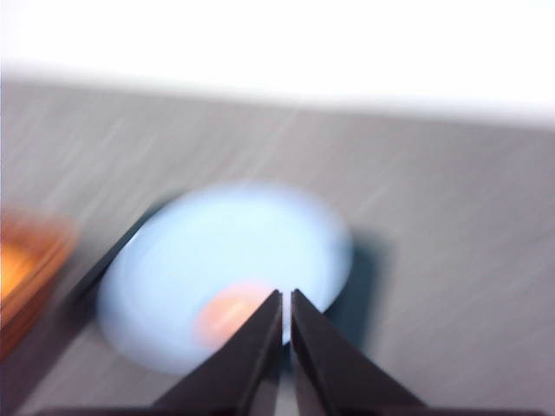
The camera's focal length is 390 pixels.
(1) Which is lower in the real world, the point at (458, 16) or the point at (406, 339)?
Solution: It's the point at (406, 339).
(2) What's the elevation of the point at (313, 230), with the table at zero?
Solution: It's 2.4cm up.
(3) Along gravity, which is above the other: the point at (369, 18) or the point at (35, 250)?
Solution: The point at (369, 18) is higher.
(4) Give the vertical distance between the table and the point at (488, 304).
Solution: It's 0.0cm up.
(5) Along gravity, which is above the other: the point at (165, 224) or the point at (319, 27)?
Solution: The point at (319, 27) is higher.
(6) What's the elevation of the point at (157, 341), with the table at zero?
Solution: It's 2.0cm up.
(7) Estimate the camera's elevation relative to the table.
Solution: The camera is at 28.3cm.
